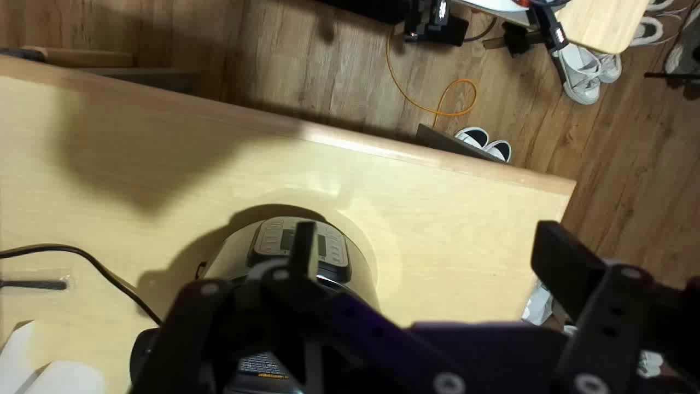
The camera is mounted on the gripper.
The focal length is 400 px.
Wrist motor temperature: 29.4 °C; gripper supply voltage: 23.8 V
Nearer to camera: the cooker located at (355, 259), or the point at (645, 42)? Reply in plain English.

The cooker located at (355, 259) is nearer.

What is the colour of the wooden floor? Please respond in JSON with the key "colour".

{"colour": "brown"}

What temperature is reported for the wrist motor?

29.4 °C

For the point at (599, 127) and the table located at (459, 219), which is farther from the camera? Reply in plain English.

The point at (599, 127) sits farther back.

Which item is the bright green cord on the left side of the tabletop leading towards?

The cord is black, not green; it leads towards the appliance.

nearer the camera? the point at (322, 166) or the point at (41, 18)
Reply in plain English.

The point at (322, 166), it seems.

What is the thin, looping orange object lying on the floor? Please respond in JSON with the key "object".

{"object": "cable"}

